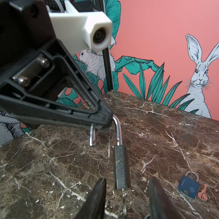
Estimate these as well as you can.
Under 0.4 m from my fingertips to the reddish key at pixel (202, 193)? Answer yes or no.
Yes
Looking at this frame, how far are the fingertips from the dark grey padlock at pixel (121, 169)?
0.013 m
